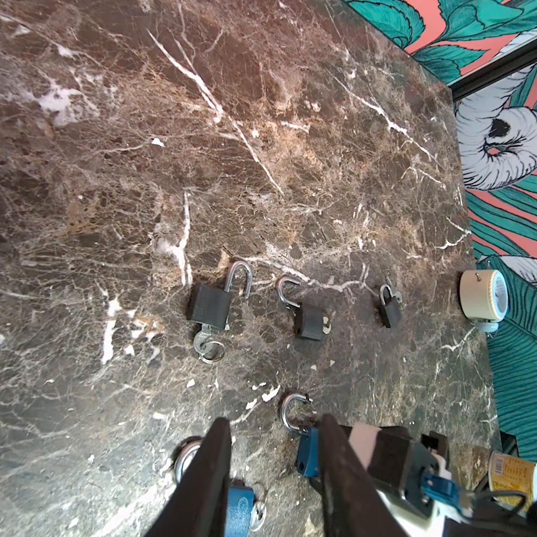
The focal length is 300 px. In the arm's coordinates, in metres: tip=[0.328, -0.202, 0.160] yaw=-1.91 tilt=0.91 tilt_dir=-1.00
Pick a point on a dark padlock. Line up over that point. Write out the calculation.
Dark padlock: at (391, 303)
Spot straight below the gripper: (134, 376)
Gap right in the picture ~ 0.307 m
Gap up in the picture ~ 0.058 m
Picture right, in the arm's axes = (cos(yaw), sin(yaw)) = (cos(-1.91), sin(-1.91)) = (-0.333, -0.943)
Picture up, in the arm's axes = (-sin(yaw), cos(yaw)) = (0.943, -0.333)
Move = gap right * picture right + gap up * picture up = 0.307 * (-0.333, -0.943) + 0.058 * (0.943, -0.333) = (-0.048, -0.309) m
New position = tip + move = (0.328, -0.202) + (-0.048, -0.309) = (0.280, -0.511) m
Length of the move = sqrt((-0.048)**2 + (-0.309)**2) = 0.313 m
Lined up before the move (within 0.02 m)? 0.313 >= 0.02, so no
